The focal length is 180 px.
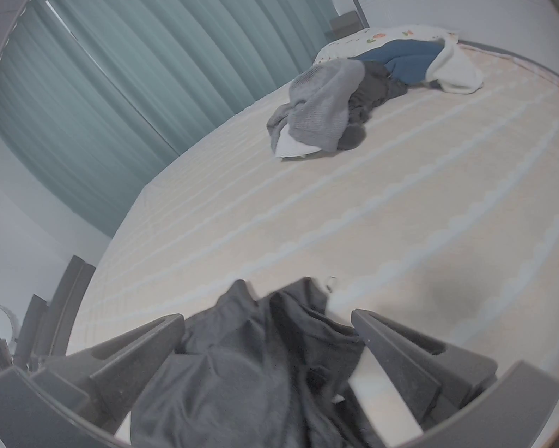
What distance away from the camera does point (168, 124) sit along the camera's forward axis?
1.207 m

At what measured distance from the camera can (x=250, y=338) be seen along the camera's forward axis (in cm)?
15.0

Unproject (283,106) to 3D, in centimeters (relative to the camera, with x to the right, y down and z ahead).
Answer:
(1.2, -27.5, 38.7)

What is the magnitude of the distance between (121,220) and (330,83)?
2.452m

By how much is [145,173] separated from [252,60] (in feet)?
4.435

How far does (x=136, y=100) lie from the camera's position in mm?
1000

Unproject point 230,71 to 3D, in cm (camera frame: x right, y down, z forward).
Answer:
(-32.9, -110.7, 105.8)

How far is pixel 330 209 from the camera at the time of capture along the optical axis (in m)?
0.224

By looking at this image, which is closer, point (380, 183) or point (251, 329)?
point (251, 329)

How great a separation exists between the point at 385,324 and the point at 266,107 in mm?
857

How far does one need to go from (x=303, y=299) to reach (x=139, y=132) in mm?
1774

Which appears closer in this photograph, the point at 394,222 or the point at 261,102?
the point at 394,222

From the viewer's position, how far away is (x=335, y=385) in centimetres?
10.8

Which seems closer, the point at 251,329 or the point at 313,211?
the point at 251,329

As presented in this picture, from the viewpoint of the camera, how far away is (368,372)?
0.357 feet

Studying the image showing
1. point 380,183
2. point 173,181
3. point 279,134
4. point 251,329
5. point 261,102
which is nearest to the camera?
point 251,329

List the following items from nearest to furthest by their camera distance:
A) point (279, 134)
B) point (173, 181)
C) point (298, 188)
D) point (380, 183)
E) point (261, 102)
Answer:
point (380, 183)
point (298, 188)
point (279, 134)
point (173, 181)
point (261, 102)

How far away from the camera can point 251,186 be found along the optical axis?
0.348m

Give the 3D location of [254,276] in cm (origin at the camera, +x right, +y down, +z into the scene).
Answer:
(-3.0, 6.4, 21.6)

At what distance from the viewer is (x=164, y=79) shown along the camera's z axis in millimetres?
965

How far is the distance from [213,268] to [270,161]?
9.61 inches

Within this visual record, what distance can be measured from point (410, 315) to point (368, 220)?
10.2 cm

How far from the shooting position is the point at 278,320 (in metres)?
0.146
